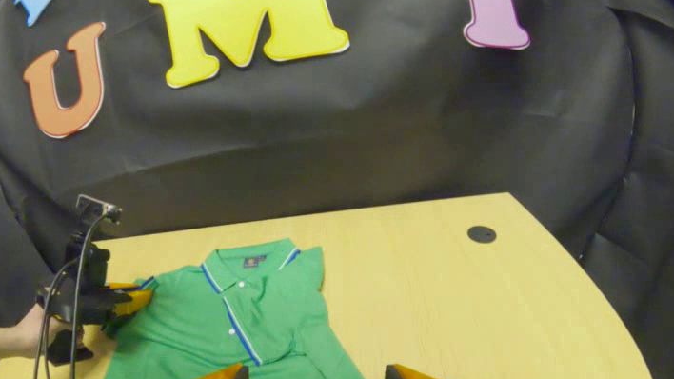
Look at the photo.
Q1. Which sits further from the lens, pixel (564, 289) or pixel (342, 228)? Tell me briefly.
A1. Pixel (342, 228).

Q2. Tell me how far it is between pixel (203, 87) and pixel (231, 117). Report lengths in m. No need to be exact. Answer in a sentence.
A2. It's about 0.09 m.

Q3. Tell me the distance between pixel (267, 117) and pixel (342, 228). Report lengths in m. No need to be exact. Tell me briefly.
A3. About 0.27 m.

